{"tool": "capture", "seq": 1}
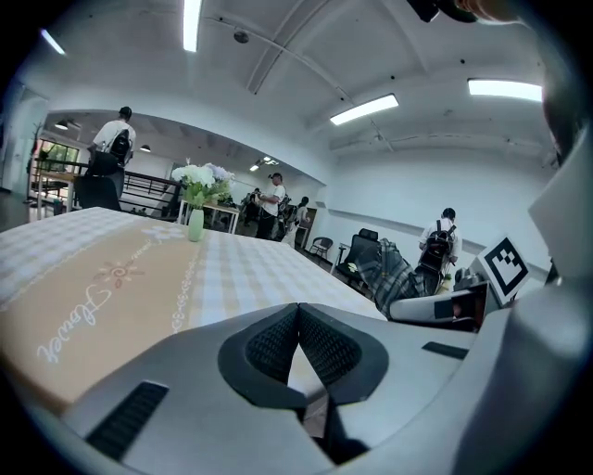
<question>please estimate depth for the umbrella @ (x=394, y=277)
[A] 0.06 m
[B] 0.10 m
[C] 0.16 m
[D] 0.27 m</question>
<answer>C</answer>
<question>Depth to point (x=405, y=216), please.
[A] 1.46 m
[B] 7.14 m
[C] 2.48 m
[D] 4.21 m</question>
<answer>C</answer>
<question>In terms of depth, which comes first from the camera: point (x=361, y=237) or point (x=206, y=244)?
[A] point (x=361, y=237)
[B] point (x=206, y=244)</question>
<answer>B</answer>
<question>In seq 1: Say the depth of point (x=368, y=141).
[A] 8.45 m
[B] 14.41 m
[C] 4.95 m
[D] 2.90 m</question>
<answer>D</answer>
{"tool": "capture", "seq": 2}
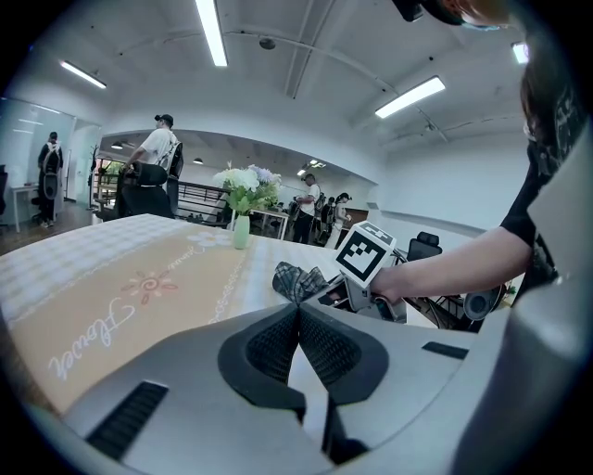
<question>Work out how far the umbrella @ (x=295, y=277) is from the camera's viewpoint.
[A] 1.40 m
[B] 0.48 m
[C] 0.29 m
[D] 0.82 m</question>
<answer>C</answer>
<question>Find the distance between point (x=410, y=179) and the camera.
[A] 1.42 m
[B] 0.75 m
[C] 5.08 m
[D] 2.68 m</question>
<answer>D</answer>
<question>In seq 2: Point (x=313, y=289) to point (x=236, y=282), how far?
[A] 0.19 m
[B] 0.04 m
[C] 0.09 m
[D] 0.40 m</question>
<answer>A</answer>
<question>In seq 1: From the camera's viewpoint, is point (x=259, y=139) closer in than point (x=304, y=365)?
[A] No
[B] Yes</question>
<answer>A</answer>
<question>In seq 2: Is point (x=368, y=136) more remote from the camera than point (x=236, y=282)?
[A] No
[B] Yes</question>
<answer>B</answer>
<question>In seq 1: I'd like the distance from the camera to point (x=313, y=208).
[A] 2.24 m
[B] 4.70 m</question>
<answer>B</answer>
